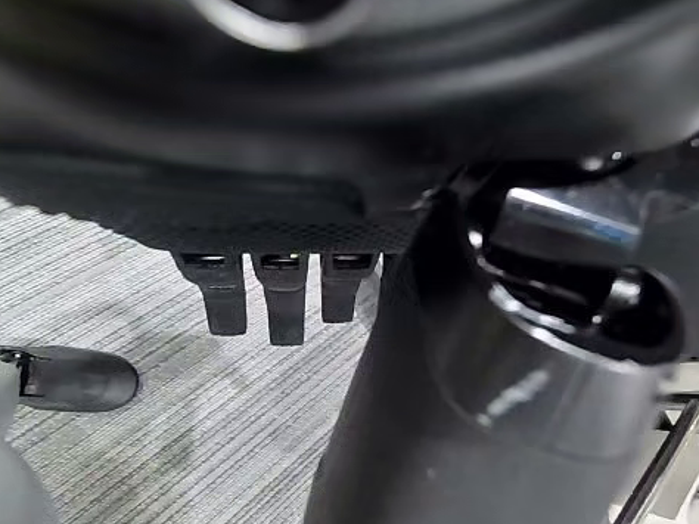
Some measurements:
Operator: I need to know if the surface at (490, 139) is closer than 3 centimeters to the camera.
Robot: no
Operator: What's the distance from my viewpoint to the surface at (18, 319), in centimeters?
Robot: around 51.1 centimeters
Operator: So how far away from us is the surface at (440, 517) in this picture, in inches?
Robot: around 3.4 inches
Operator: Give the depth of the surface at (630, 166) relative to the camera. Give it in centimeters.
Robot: around 6.9 centimeters
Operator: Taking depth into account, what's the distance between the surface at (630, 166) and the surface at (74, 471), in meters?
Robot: around 0.633 meters
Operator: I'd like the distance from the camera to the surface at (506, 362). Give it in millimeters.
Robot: around 75 millimeters
